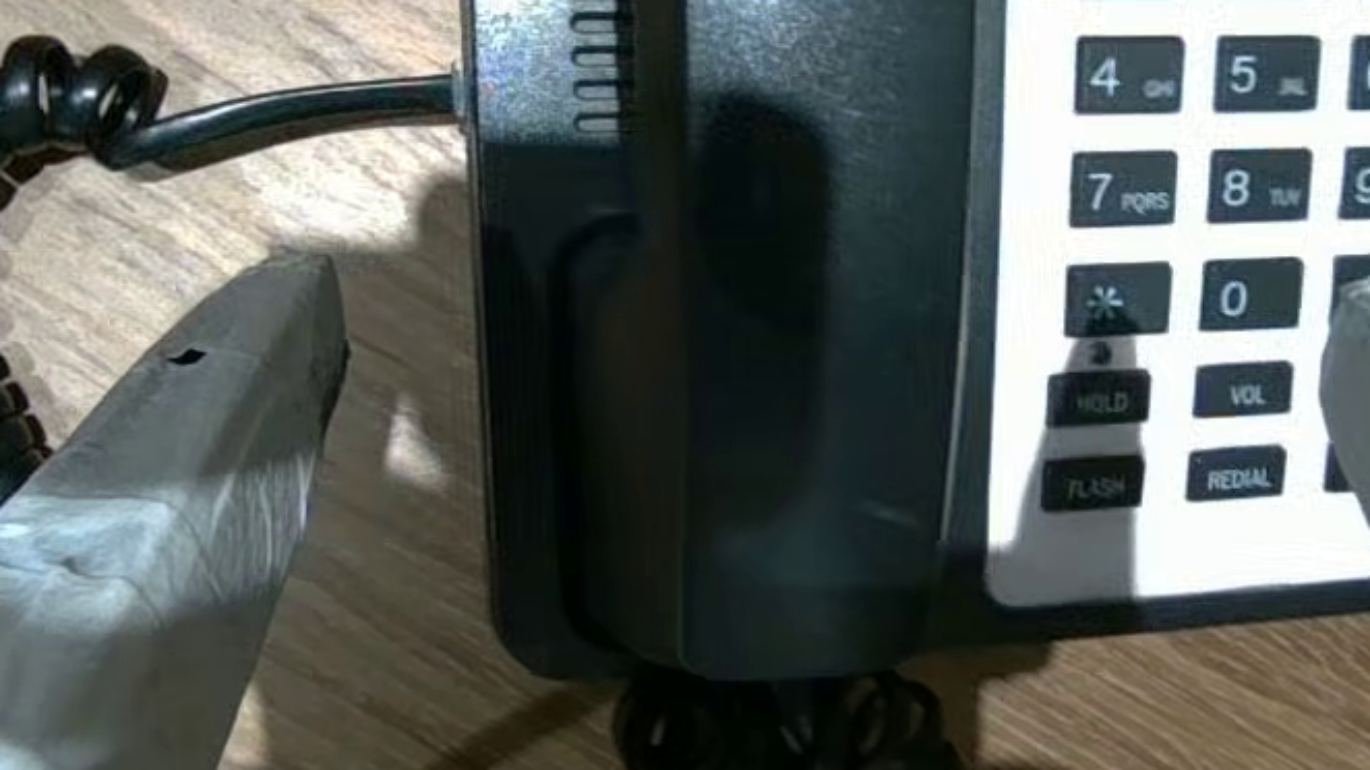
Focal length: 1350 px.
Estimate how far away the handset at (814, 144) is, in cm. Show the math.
Physical size ≈ 3.8 cm
Edge pixels: (624, 136), (969, 151)
Size in pixels = √((969 - 624)² + (151 - 136)²) = 345 px
Depth = focal length · physical size / size in pixels = 1350 · 3.8 / 345 = 14.9 cm
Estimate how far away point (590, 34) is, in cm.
16.8
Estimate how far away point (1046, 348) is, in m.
0.180
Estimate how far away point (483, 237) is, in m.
0.176
